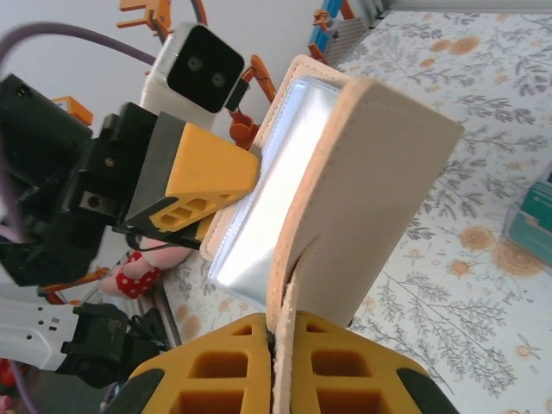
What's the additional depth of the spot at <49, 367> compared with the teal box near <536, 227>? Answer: 8.2 cm.
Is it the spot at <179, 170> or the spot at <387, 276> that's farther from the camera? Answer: The spot at <387, 276>.
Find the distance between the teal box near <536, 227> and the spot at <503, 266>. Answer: 5.0 cm.
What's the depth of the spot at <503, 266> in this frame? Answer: 33.0 cm.
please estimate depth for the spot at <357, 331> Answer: 37.5 cm.
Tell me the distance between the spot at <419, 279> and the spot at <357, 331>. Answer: 8.9 cm.
